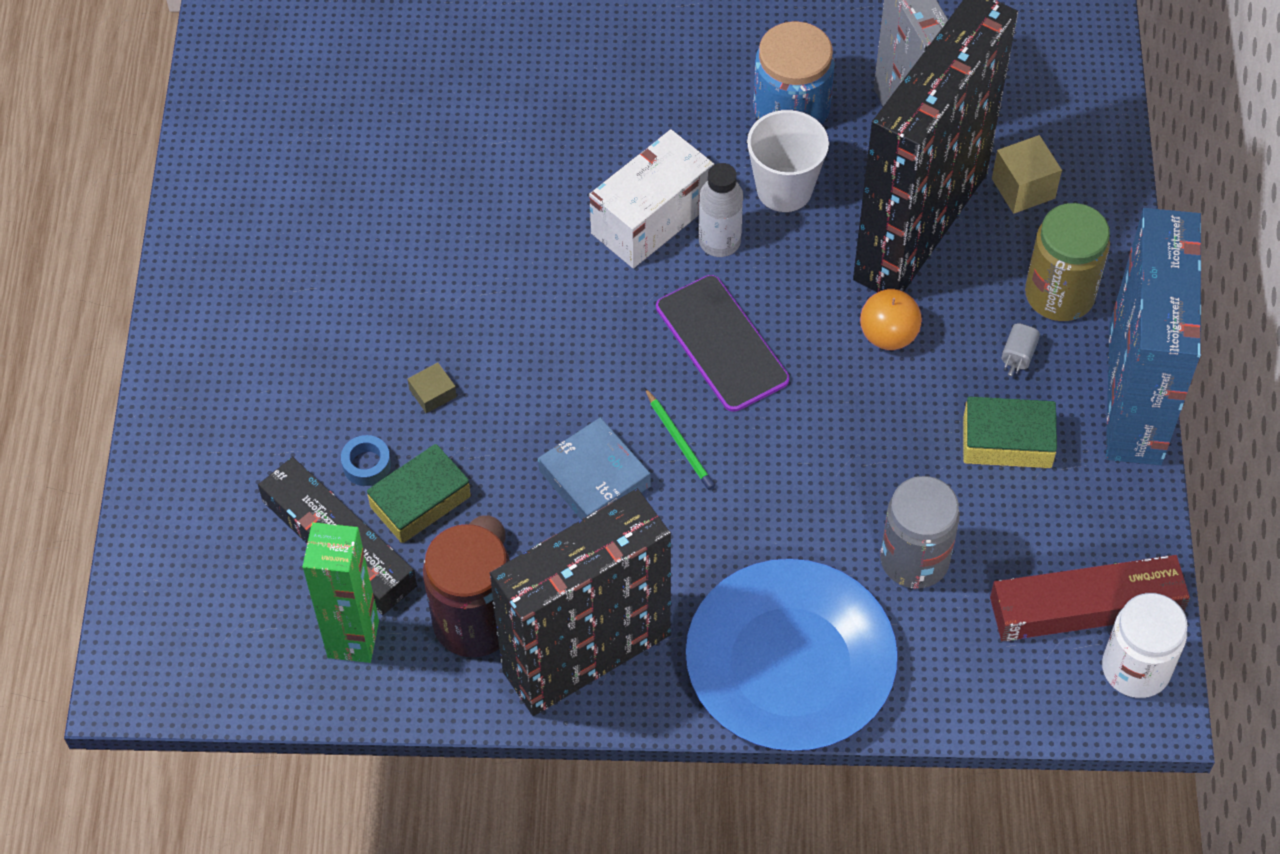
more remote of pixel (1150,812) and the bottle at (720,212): pixel (1150,812)
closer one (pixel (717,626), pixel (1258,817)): pixel (717,626)
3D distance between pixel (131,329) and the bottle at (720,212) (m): 0.63
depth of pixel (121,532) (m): 2.45
